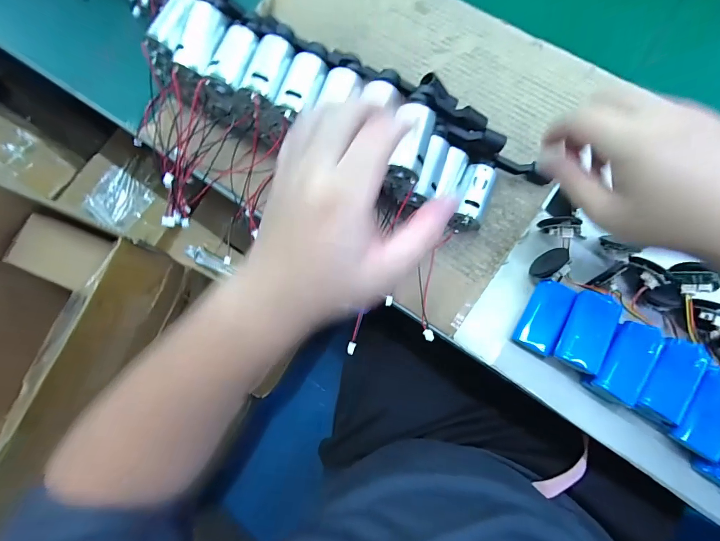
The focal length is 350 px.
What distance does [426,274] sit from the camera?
0.359 meters

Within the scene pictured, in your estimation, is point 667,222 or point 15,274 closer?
point 667,222

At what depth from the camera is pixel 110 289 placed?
0.380 metres

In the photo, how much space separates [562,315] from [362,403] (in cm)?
25.1

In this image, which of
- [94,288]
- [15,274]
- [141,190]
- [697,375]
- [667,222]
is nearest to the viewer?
[667,222]

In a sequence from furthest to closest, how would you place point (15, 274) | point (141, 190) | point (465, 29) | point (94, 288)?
point (141, 190) > point (15, 274) > point (465, 29) > point (94, 288)

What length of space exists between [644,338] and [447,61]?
354 mm

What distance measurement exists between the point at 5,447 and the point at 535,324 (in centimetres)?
52.1

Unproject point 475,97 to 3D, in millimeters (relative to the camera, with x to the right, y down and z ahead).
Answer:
(133, -199, 403)

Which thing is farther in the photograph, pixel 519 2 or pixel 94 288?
pixel 519 2

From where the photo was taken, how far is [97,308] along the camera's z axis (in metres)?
0.373

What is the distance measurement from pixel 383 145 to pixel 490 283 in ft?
0.725

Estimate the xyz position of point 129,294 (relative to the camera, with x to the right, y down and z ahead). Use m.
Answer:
(-0.268, 0.028, 0.407)

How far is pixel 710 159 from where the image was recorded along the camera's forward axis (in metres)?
0.193

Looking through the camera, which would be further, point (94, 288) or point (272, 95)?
point (94, 288)

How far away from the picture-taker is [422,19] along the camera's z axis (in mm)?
425

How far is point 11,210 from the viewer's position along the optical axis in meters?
0.472

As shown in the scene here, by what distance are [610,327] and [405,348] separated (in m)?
0.228

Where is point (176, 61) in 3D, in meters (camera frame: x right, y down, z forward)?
(-0.165, -0.188, 0.314)

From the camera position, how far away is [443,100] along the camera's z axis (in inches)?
12.36

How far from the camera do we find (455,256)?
1.182ft

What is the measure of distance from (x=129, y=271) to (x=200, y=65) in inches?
9.11

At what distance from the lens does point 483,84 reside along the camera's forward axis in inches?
16.08
